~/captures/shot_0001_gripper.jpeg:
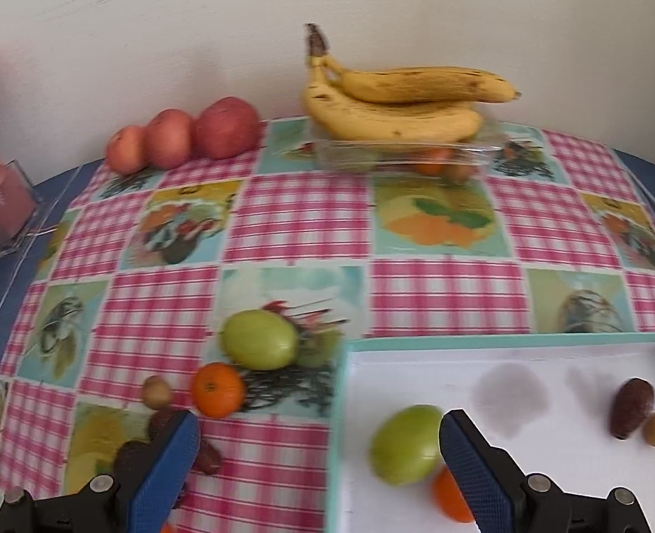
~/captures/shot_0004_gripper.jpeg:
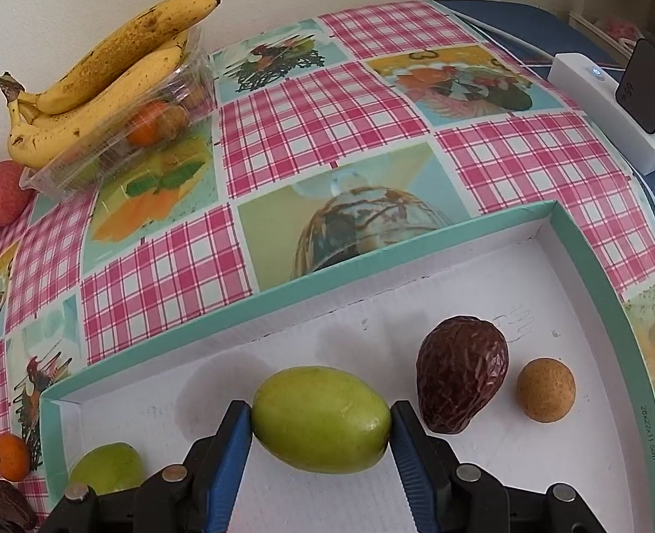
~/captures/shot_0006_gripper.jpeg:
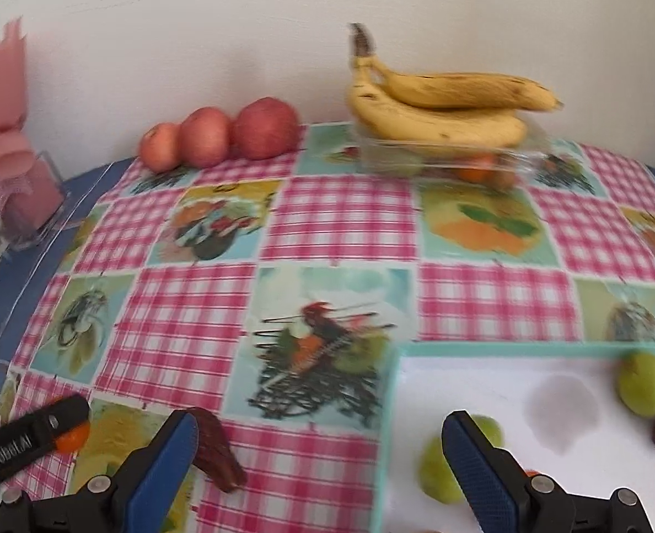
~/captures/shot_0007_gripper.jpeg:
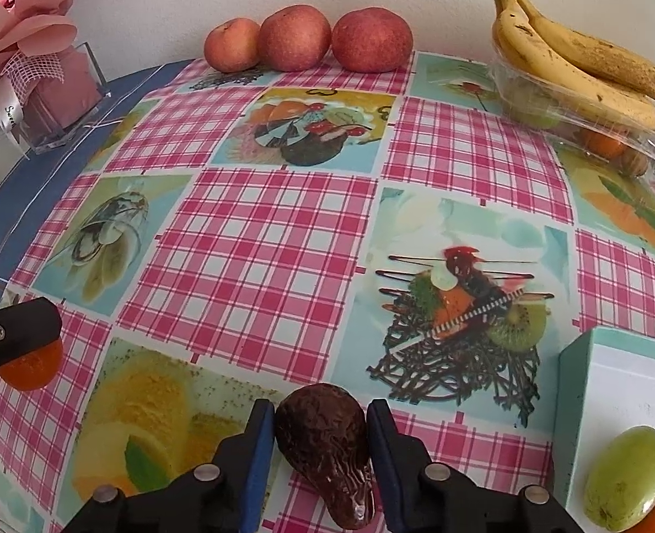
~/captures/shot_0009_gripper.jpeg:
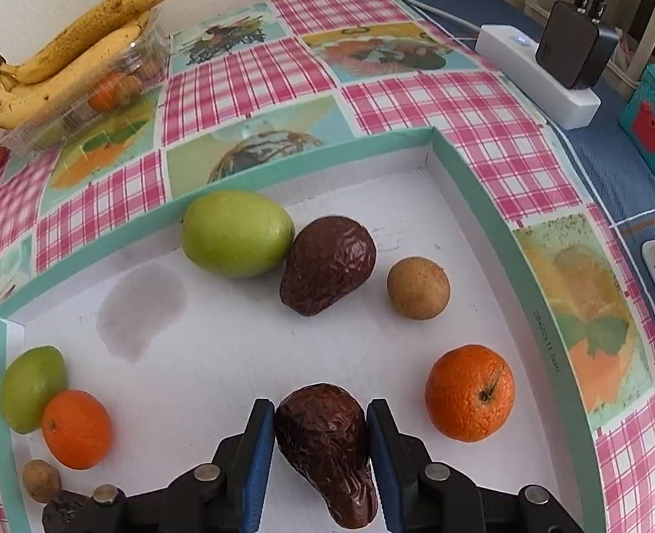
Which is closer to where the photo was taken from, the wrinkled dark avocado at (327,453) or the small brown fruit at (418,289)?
The wrinkled dark avocado
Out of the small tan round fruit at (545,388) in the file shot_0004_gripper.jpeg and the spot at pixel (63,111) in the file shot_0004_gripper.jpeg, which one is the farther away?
The spot at pixel (63,111) in the file shot_0004_gripper.jpeg
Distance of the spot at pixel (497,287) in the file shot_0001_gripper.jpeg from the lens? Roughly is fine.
Approximately 0.24 m
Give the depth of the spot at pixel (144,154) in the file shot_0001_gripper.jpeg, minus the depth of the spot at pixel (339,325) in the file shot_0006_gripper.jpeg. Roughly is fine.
0.17 m
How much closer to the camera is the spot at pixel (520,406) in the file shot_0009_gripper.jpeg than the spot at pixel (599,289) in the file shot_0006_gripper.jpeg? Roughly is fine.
0.08 m
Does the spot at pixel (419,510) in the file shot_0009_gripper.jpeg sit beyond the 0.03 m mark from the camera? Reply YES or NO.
YES
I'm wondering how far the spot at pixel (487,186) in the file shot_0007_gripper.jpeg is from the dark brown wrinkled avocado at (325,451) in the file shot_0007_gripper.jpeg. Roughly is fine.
Approximately 0.17 m
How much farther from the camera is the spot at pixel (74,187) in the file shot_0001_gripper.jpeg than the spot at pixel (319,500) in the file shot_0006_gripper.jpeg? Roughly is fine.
0.28 m
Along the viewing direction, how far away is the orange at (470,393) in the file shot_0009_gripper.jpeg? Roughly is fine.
Approximately 0.10 m
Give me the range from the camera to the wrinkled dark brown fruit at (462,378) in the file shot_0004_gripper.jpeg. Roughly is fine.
Approximately 0.10 m
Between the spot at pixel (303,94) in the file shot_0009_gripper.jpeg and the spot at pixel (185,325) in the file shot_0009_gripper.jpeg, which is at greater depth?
The spot at pixel (303,94) in the file shot_0009_gripper.jpeg
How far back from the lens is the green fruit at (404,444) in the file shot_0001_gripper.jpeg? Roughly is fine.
Approximately 0.15 m
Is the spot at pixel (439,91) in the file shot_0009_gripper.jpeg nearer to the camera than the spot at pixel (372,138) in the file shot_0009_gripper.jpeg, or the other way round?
The spot at pixel (372,138) in the file shot_0009_gripper.jpeg
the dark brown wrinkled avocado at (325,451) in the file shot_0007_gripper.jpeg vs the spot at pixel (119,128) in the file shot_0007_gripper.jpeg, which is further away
The spot at pixel (119,128) in the file shot_0007_gripper.jpeg
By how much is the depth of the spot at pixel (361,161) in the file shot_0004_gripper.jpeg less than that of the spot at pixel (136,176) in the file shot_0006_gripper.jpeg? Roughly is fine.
0.25 m
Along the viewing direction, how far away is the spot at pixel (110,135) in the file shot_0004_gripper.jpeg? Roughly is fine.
Approximately 0.20 m
